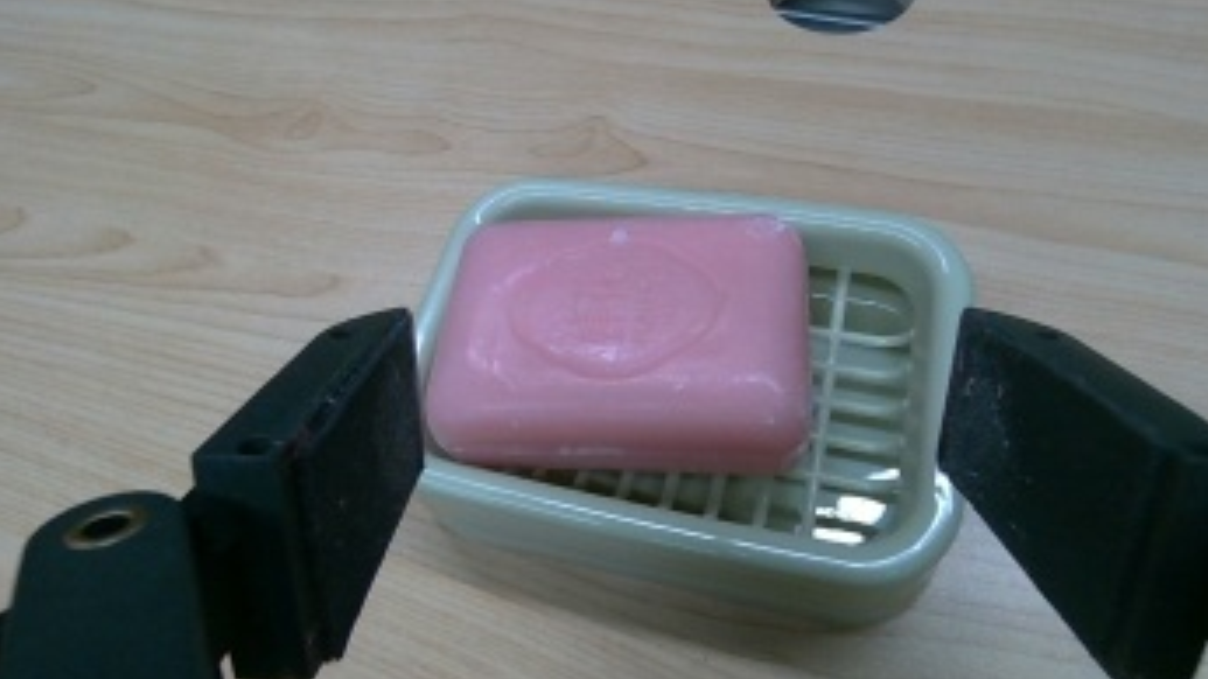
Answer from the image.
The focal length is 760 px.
Input: The pink soap bar — how long is it? Measure in inches.
Output: 3.0 inches
Input: How wide should I open the fingers to get around the pink soap bar? Measure in inches.
Output: 2.1 inches
Input: If I'm looking through this camera, how far away is the pale green soap dish? Measure in inches.
Output: 6.7 inches
